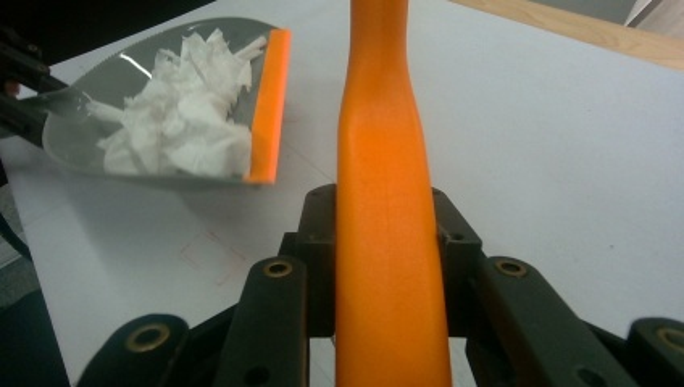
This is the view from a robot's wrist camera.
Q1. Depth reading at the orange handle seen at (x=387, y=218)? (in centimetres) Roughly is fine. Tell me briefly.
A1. 8 cm or so.

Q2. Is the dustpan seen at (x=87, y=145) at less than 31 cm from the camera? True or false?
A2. True

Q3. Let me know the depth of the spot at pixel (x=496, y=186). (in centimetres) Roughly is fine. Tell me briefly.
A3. It's about 25 cm away.

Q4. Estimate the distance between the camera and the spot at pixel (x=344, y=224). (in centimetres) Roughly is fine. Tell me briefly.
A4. About 8 cm from the camera.

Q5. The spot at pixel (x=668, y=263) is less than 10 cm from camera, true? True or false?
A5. False

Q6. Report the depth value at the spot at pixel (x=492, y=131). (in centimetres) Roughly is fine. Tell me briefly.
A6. The depth is 29 cm.

